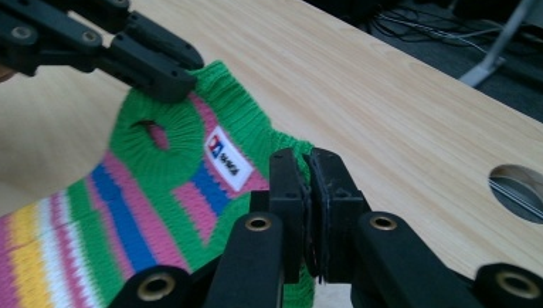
### Where along the depth axis is point (261, 41), counting from the camera? No need to be exact.
Roughly 333 millimeters

### Where along the depth axis is point (348, 98), counting from the camera? No need to be exact.
Roughly 275 millimeters

### Where along the depth axis is the white label seen at (227, 156), counting from the camera? No need to be exact.
Roughly 157 millimeters

### Where along the depth axis is point (51, 81), counting from the camera? No need to be exact.
Roughly 293 millimeters

### Where along the depth axis is point (268, 281), counting from the camera? No need to be exact.
Roughly 54 millimeters

### Where along the depth axis is point (2, 220), counting from the camera? No need to be exact.
Roughly 192 millimeters

### which is deeper point (136, 73) or point (192, 37)
Point (192, 37)

### Between point (348, 98) and the white label seen at (227, 156), how far is it? No need to be exact.
Roughly 157 millimeters

